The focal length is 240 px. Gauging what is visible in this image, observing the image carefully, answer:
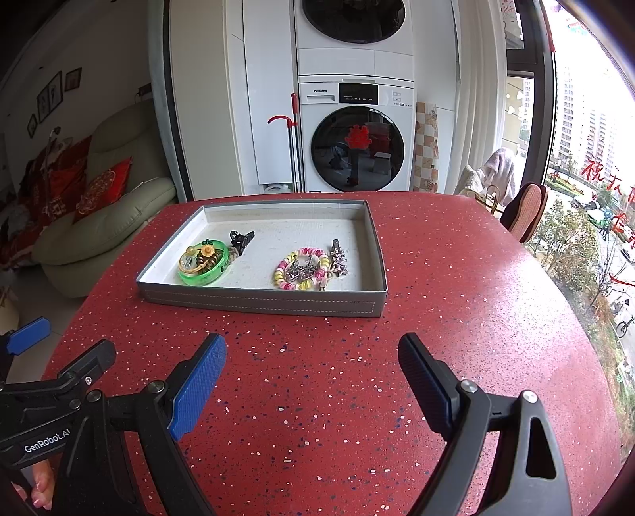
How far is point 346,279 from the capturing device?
0.28 metres

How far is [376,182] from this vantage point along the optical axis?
4.084 feet

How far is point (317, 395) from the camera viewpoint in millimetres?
178

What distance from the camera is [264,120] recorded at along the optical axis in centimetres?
107.4

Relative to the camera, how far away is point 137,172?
1067 mm

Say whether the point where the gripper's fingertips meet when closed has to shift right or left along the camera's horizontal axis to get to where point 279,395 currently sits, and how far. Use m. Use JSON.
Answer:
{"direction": "left", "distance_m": 0.026}

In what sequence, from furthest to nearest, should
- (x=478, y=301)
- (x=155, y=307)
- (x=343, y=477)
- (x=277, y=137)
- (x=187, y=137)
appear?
1. (x=277, y=137)
2. (x=187, y=137)
3. (x=155, y=307)
4. (x=478, y=301)
5. (x=343, y=477)

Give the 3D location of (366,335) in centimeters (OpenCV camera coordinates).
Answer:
(5.3, 6.1, 22.1)

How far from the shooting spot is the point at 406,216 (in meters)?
0.40

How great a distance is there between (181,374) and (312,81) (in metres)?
1.27

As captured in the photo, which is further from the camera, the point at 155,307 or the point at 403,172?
the point at 403,172

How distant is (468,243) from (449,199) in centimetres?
18.4

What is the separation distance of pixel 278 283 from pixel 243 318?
0.183 feet

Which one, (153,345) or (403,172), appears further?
(403,172)

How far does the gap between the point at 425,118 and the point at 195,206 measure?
1243 millimetres

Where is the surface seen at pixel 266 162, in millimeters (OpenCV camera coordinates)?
(-244, -595, 1234)

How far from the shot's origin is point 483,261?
11.62 inches

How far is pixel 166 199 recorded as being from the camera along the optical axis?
3.099 feet

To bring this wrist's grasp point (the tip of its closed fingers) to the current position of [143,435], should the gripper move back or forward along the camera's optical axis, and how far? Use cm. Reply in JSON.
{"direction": "back", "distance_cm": 8.7}

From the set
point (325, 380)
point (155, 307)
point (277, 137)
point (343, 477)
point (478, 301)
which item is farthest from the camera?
point (277, 137)

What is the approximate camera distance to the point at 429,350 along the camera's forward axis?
7.86 inches

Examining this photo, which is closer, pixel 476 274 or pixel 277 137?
pixel 476 274

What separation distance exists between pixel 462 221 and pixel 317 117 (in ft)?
3.15

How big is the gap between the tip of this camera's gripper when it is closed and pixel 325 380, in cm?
8.1

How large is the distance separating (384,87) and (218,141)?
0.83m

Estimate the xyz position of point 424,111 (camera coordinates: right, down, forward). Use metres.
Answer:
(0.617, -0.864, 1.012)

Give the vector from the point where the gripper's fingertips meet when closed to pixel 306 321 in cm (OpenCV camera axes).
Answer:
(-0.5, 1.3, 10.9)
